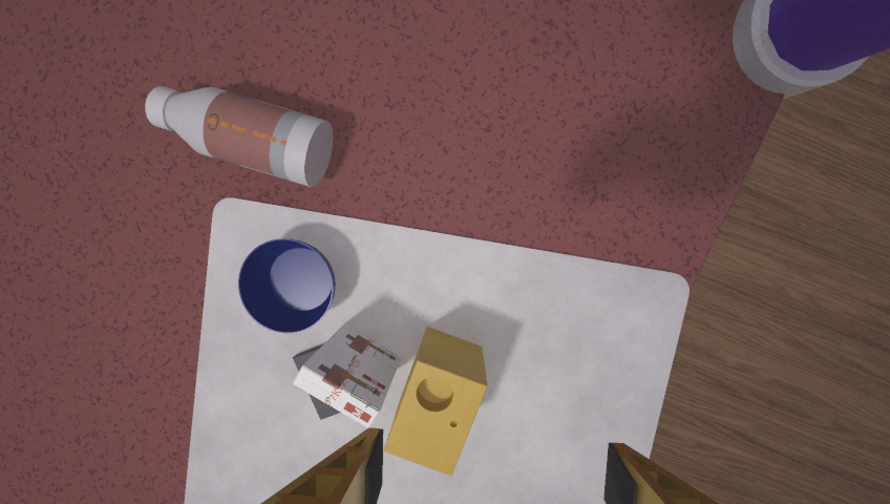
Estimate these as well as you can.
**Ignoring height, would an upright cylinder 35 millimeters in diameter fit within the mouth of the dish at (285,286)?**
yes

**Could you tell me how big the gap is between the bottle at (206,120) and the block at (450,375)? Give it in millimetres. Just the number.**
142

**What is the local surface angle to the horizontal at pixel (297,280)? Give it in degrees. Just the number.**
0

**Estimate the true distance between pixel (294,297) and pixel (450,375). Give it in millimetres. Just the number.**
154

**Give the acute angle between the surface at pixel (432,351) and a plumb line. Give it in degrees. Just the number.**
0

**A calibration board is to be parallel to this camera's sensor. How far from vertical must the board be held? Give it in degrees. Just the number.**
83

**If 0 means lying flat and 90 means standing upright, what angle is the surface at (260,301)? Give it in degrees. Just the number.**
71

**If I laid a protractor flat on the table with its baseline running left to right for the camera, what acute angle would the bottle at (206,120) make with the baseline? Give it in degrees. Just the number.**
17

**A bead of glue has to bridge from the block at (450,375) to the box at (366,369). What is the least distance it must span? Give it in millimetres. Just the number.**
11

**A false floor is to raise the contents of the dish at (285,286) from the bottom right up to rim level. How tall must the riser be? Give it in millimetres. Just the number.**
30

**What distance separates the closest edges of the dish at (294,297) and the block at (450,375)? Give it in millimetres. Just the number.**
75

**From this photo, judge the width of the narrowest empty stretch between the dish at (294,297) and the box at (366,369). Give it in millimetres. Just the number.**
15

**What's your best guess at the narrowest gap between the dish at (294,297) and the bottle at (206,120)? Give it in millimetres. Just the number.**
41

